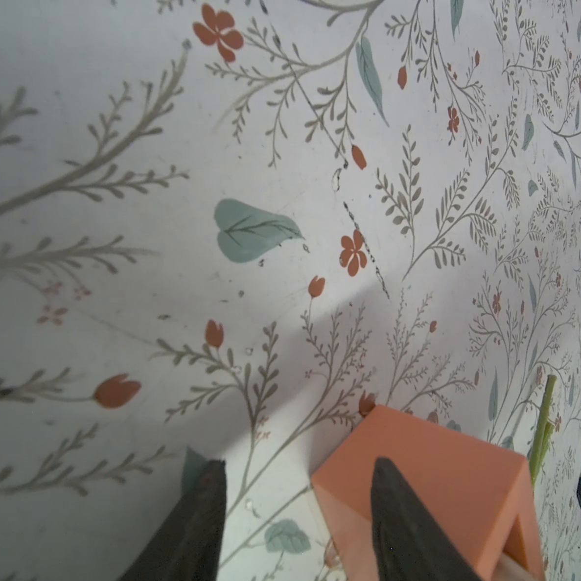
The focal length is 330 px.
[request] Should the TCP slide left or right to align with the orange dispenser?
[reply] Hmm, right.
